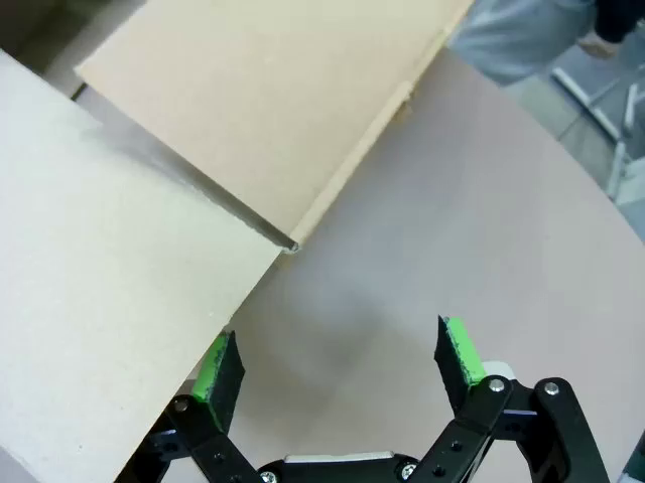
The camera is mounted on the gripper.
Question: camera to pixel (290, 12) distance pls
Answer: 148 mm

Question: Along the optical axis, what's the offset from pixel (223, 43) to pixel (599, 258)?
Answer: 159 mm

Question: What's the straight distance from pixel (290, 12) over to pixel (469, 285)?
Answer: 230 mm

